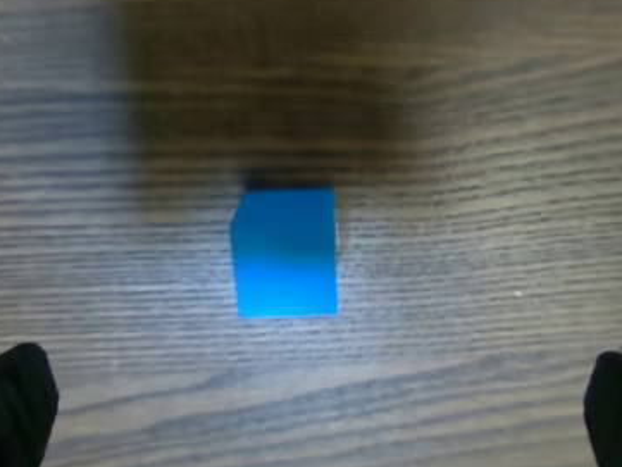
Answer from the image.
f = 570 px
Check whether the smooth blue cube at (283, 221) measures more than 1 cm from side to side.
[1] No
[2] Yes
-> 2
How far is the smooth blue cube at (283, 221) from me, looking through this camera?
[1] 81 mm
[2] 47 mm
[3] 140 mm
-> 3
